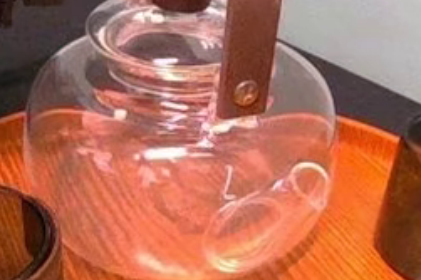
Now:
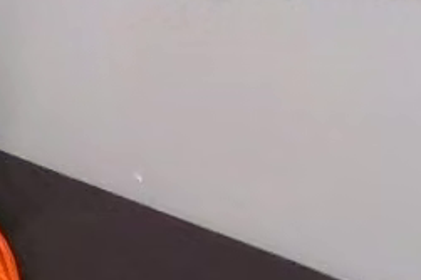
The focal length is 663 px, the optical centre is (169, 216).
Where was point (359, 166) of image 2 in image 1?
out of view
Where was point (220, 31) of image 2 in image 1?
out of view
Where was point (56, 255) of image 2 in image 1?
out of view
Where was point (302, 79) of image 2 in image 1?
out of view
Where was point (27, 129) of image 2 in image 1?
out of view
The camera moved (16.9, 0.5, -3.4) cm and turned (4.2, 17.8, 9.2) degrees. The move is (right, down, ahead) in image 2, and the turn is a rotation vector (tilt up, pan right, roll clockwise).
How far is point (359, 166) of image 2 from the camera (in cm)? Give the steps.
In image 1: out of view, so can't triangulate
Estimated depth: about 36.3 cm
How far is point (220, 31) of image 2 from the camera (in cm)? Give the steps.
In image 1: out of view, so can't triangulate
Estimated depth: about 37.3 cm
